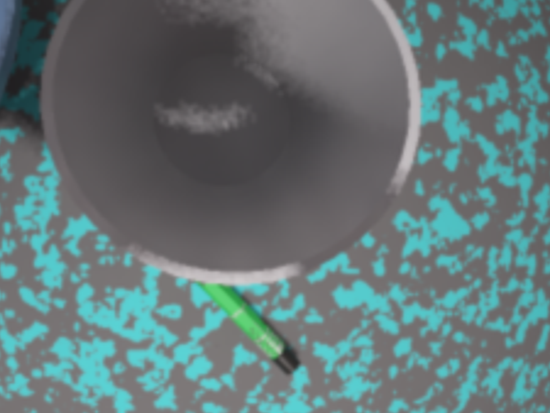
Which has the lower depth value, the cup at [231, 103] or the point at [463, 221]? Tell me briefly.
The cup at [231, 103] is closer.

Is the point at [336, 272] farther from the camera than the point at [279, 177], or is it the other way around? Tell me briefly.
The point at [336, 272], it's more distant.

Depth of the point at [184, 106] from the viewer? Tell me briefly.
Roughly 17.0 centimetres.

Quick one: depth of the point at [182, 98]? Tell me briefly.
It's roughly 17.0 centimetres from the lens.

